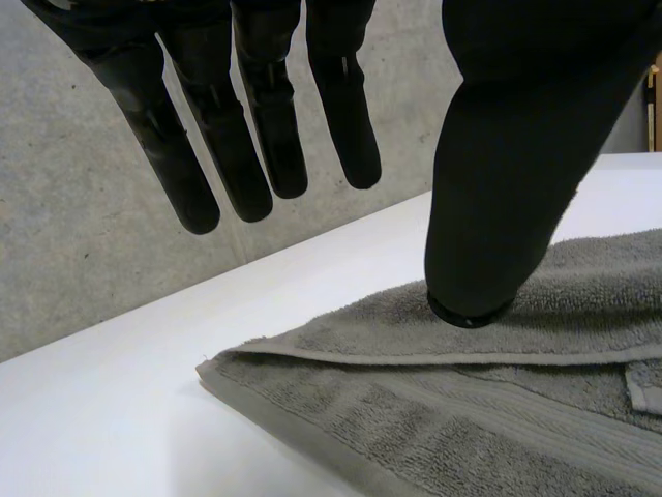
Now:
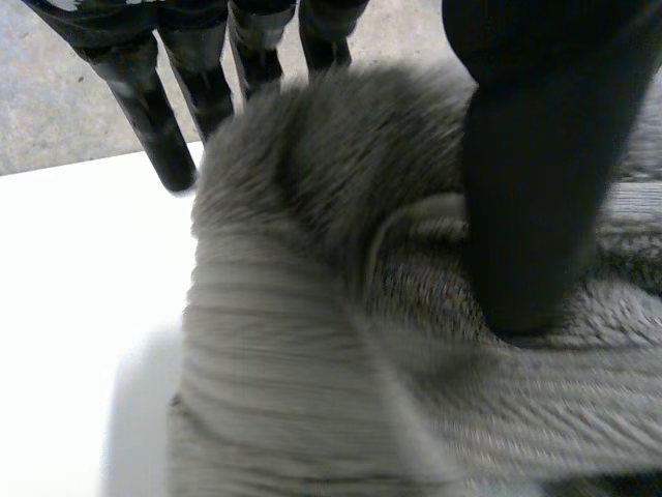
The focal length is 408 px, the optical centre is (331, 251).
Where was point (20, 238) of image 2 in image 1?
[41, 420]
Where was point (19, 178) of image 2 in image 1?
[37, 355]
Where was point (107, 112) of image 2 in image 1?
[111, 277]
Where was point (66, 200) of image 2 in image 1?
[81, 370]
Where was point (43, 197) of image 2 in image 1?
[61, 371]
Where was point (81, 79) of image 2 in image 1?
[86, 255]
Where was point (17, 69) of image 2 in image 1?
[32, 260]
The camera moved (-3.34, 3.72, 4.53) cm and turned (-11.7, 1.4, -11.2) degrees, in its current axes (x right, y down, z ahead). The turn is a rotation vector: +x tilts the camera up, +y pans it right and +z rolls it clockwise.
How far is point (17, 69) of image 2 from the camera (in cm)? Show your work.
In image 1: (32, 260)
Lens distortion: small
Without the rotation = (32, 260) rotated by (11.7, -1.4, 11.2) degrees = (19, 113)
Disparity in y = 113 − 69 = 44 px
Pixels from centre = 113 − 251 = -138 px
Depth = (focal length × move down − pixels from centre × move ahead) / disparity = (408 × 3.72 − (-138) × 4.53) / 44 = (1517.76 − (-625.14)) / 44 = 2142.9 / 44 = 48.7 cm
